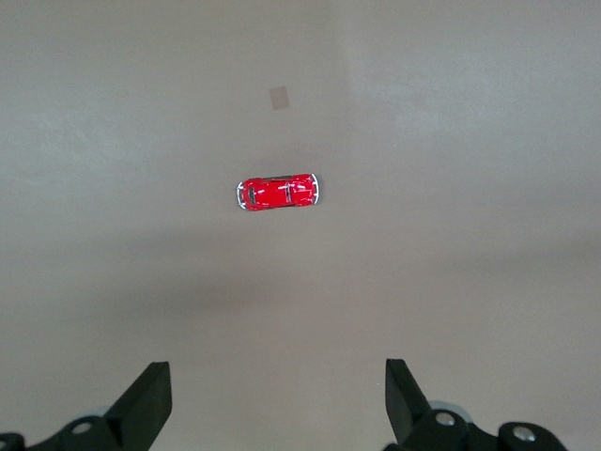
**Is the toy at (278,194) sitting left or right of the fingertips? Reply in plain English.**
In the photo, the toy at (278,194) is found to the left of the gripper.

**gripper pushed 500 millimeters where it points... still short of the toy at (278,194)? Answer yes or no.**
No.

